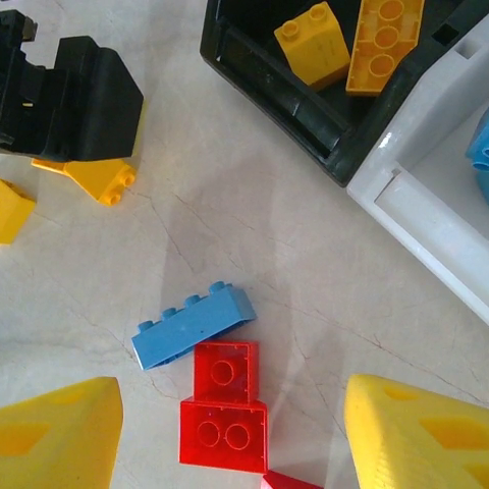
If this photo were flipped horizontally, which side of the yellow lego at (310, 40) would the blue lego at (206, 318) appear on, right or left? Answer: Right
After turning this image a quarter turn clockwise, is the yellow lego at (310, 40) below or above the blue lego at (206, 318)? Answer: Below
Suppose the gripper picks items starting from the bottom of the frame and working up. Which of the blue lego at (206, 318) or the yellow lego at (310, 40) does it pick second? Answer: The yellow lego
